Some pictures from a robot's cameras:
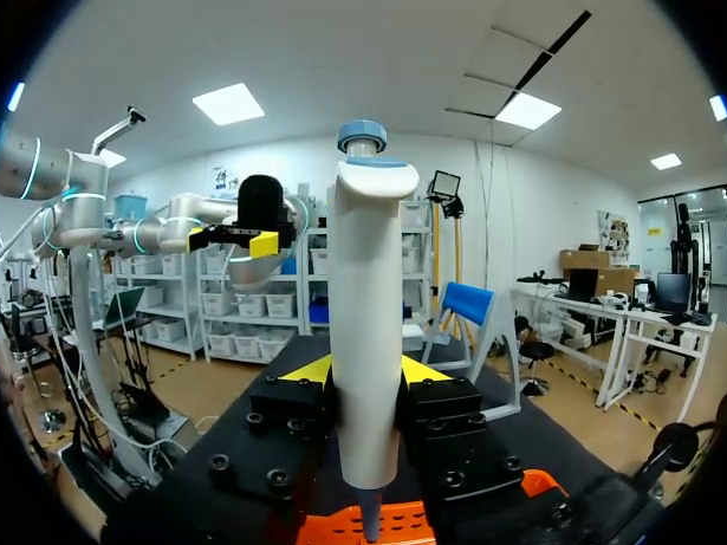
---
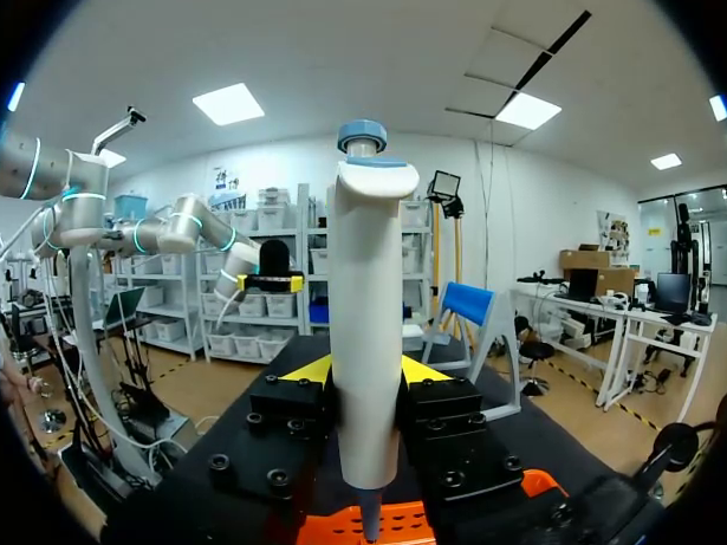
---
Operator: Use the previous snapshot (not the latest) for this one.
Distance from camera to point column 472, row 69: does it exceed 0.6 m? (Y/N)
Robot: Y
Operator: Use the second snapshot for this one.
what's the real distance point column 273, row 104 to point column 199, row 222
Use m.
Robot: It's about 2.00 m.
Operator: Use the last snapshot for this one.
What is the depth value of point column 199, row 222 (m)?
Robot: Roughly 0.68 m.
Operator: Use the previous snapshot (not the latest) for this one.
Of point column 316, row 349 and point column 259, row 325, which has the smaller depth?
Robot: Point column 316, row 349.
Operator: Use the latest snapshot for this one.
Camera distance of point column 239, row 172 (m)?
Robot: I'd say 2.70 m.
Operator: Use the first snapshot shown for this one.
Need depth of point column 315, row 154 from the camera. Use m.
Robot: 2.69 m or so.
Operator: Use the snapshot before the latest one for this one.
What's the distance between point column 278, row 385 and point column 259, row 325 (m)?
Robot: Somewhere around 2.78 m.
